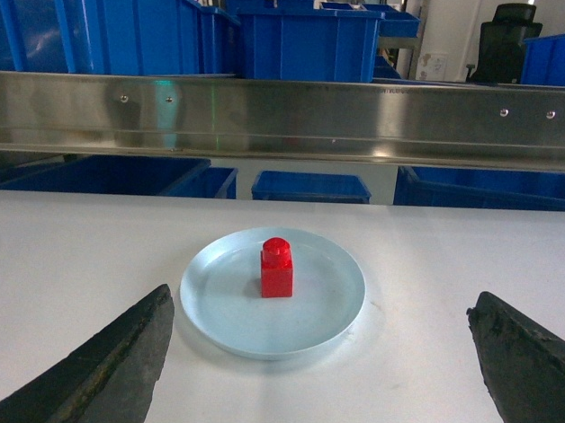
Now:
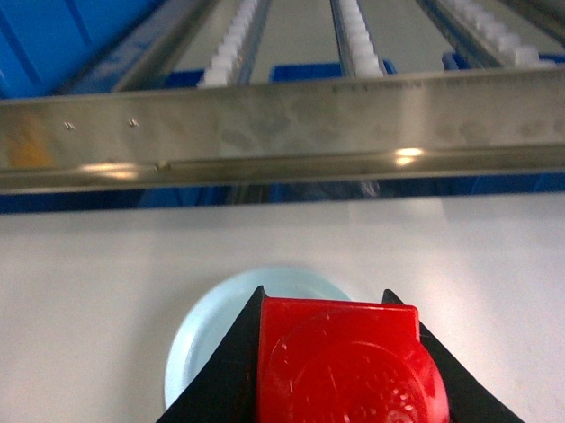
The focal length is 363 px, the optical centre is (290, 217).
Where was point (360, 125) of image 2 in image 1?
[322, 114]
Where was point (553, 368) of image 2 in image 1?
[468, 293]
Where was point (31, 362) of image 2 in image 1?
[36, 272]
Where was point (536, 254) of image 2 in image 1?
[457, 236]
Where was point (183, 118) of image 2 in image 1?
[205, 98]
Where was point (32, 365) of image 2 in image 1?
[36, 273]
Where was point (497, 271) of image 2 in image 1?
[427, 243]
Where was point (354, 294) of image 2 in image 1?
[315, 247]
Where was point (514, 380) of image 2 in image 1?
[438, 298]
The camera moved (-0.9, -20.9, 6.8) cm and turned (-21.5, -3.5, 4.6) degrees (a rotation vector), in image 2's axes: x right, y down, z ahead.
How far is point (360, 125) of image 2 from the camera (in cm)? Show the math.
In image 1: (322, 114)
Lens distortion: small
Corrected for the turn = (322, 114) rotated by (21.5, 3.5, -4.6) degrees = (337, -65)
Parallax in y = -65 − 125 = -190 px
Pixels from centre = -65 − 217 = -282 px
Depth = (focal length × move down − pixels from centre × move ahead) ÷ parallax = (363 × (-20.9) − (-282) × 6.8) ÷ (-190) = (-7586.7 − (-1917.6)) ÷ (-190) = -5669.1 ÷ (-190) = 29.8 cm
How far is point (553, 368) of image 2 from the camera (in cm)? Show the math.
In image 1: (468, 293)
Lens distortion: small
Corrected for the turn = (468, 293) rotated by (21.5, 3.5, -4.6) degrees = (497, 139)
Parallax in y = 139 − 368 = -229 px
Pixels from centre = 139 − 217 = -78 px
Depth = (focal length × move down − pixels from centre × move ahead) ÷ parallax = (363 × (-20.9) − (-78) × 6.8) ÷ (-229) = (-7586.7 − (-530.4)) ÷ (-229) = -7056.3 ÷ (-229) = 30.8 cm
